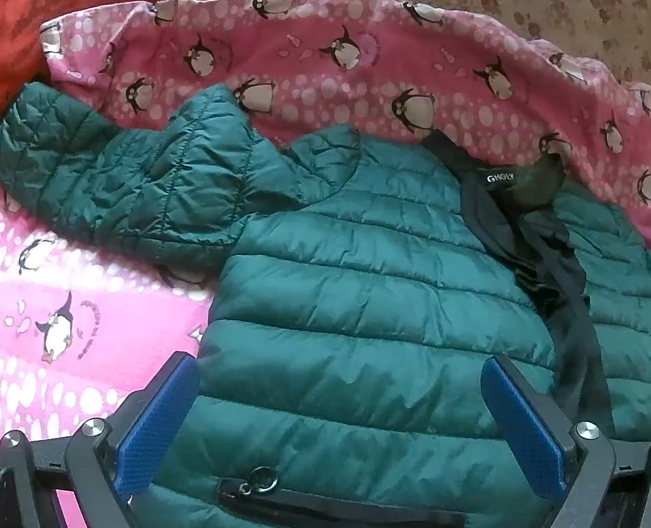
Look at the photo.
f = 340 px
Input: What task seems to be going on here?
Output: Handling or folding a puffer jacket
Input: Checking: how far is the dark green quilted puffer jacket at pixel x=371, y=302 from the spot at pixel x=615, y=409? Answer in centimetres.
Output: 15.8 centimetres
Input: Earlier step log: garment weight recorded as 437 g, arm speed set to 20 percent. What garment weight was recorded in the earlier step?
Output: The recorded garment weight was 437 g.
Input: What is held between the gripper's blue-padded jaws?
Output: Nothing, the jaws are open
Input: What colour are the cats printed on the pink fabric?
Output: The animals printed on the pink fabric are black and white penguins, not cats.
